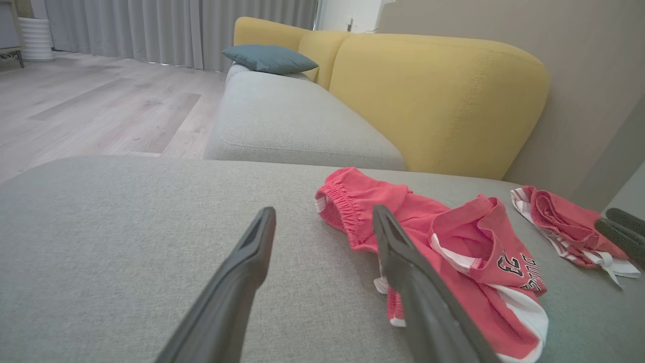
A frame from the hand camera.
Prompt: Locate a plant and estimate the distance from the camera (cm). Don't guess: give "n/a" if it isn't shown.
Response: n/a

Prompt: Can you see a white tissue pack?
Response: No

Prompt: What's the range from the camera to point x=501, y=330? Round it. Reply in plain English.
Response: Roughly 20 cm.

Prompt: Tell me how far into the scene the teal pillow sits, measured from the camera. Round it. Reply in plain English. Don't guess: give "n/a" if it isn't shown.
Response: It's roughly 152 cm from the lens.

